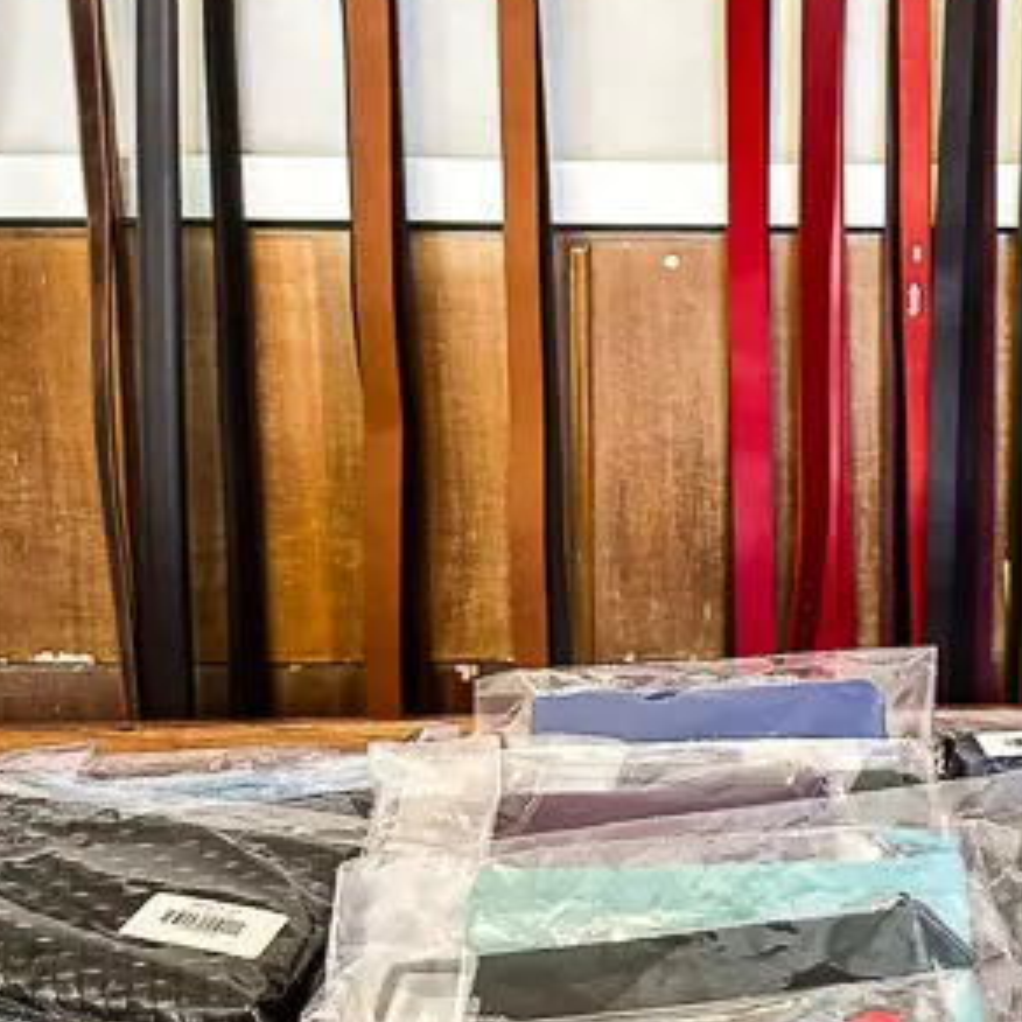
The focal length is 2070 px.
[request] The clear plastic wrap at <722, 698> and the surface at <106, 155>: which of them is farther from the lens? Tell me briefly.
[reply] the surface at <106, 155>
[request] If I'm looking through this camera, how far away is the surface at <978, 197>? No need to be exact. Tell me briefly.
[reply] Estimated at 38 in.
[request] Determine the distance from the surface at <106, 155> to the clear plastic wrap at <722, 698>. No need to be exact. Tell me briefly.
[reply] roughly 16 in
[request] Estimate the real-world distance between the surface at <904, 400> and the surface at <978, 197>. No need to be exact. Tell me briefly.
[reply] Somewhere around 4 in.
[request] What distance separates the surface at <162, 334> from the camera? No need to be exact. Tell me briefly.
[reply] About 37 in.
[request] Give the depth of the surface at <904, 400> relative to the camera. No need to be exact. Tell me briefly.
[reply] Roughly 39 in.
